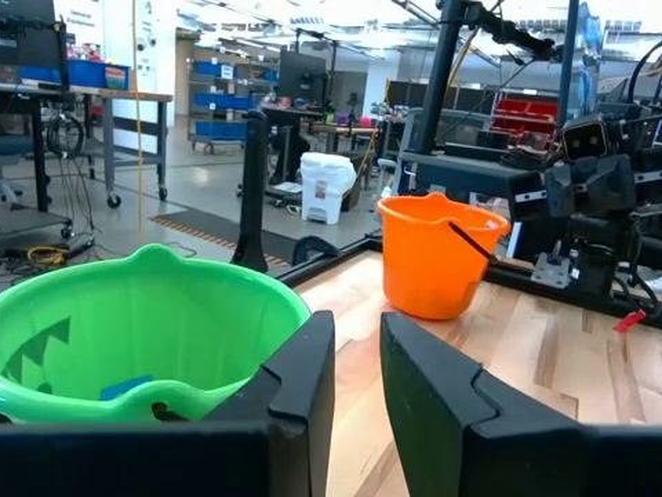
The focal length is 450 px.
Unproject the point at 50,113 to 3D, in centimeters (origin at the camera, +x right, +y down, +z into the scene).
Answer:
(-232.5, -111.4, 361.2)

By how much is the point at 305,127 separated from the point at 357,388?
5116mm

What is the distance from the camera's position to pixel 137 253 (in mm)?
282

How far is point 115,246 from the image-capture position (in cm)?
307.3

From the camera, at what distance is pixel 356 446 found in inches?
13.20

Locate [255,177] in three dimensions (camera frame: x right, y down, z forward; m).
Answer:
(-0.474, -0.446, 2.802)

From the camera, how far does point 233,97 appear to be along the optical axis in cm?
562.7

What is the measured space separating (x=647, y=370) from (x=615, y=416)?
141mm

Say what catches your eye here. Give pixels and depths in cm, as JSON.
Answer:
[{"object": "green bucket", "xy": [25, 344], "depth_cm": 22.9}]

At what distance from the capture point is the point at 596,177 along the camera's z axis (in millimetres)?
486

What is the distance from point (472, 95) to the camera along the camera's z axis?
4.306 meters

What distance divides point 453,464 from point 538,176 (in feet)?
1.900

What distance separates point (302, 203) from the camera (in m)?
4.653

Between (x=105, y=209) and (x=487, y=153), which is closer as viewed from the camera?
(x=487, y=153)

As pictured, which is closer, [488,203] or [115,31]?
[488,203]

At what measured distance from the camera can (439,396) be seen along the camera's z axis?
6.7 centimetres

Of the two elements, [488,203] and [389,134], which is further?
[389,134]

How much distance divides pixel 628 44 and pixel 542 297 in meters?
4.751
